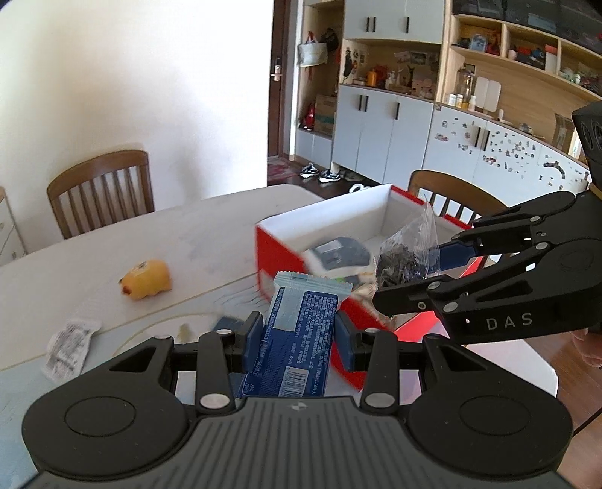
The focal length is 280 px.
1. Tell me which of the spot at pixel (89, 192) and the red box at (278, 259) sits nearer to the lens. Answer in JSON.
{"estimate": "red box at (278, 259)"}
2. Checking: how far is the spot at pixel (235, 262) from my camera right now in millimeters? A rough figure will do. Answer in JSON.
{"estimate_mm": 442}
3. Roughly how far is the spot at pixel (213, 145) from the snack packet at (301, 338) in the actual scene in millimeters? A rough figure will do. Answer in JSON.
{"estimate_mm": 1227}
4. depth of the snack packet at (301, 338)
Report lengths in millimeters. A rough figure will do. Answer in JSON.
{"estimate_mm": 138}
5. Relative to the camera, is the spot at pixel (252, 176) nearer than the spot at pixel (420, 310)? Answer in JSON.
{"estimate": false}
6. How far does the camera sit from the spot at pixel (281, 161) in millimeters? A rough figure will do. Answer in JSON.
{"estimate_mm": 3120}
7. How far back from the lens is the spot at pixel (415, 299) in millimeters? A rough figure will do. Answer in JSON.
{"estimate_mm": 143}
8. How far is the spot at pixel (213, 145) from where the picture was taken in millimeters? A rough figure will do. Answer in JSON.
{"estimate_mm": 1182}
